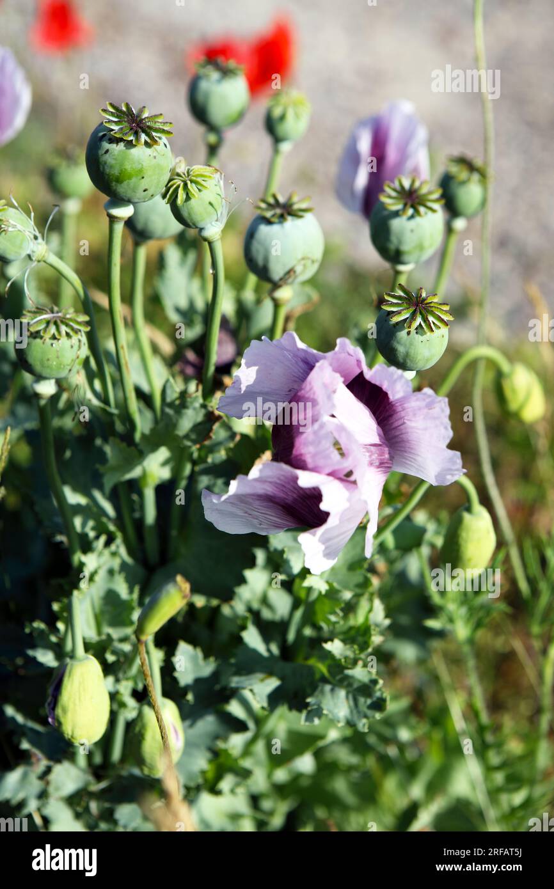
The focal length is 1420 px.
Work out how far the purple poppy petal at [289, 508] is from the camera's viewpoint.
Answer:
about 57.2 centimeters
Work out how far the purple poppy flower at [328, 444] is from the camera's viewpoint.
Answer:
about 54.7 centimeters
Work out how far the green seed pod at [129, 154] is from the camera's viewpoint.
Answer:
about 55.8 centimeters
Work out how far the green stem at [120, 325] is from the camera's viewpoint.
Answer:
about 61.9 centimeters
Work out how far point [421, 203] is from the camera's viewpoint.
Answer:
about 64.2 centimeters
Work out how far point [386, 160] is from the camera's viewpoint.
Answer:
about 75.5 centimeters
